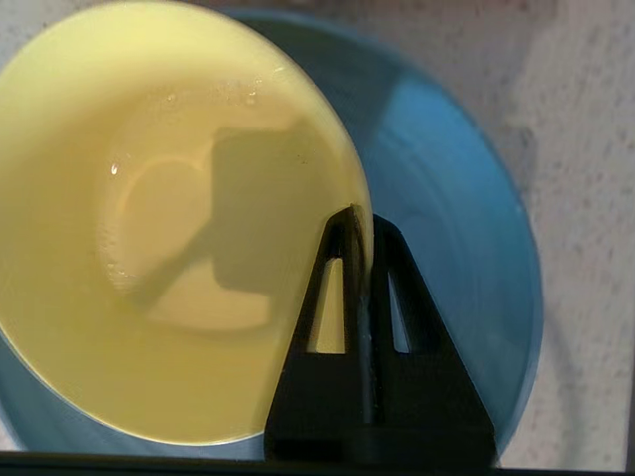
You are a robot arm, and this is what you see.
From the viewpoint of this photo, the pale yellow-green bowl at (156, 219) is 0.177m away.
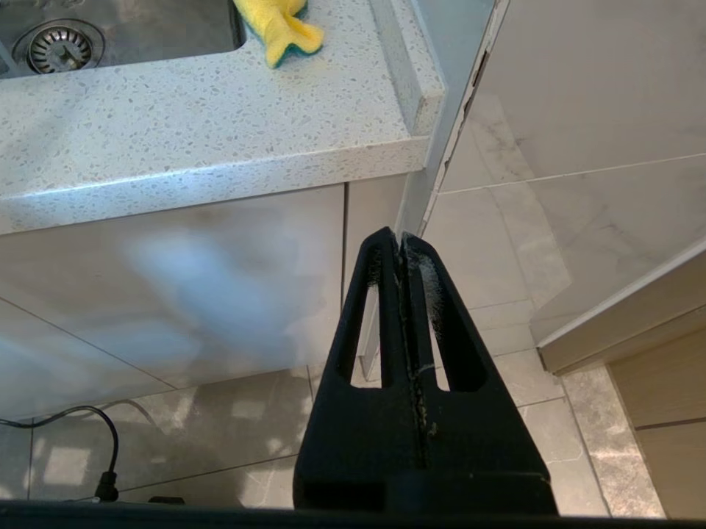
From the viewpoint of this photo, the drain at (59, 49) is 0.517m away.
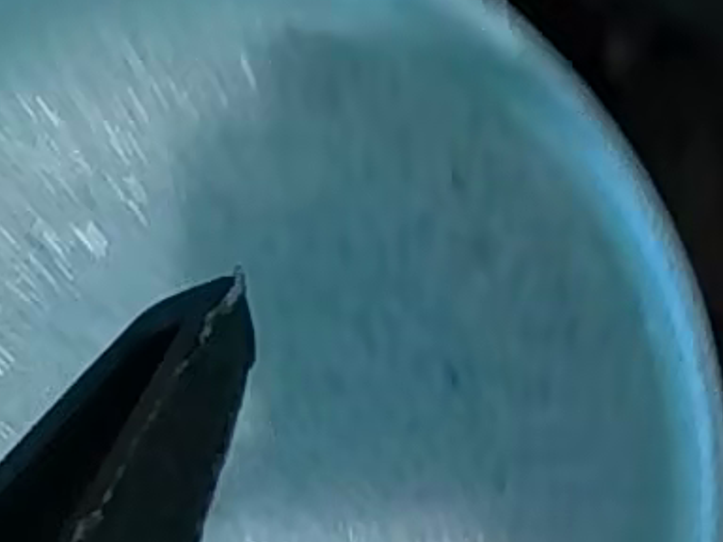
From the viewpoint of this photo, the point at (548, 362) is 0.163m away.
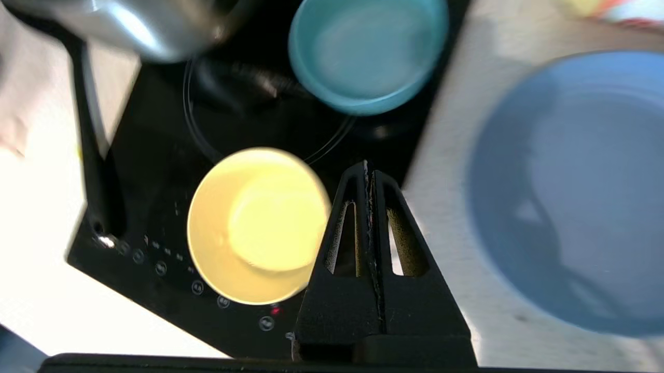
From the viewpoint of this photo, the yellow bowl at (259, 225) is 0.301m away.
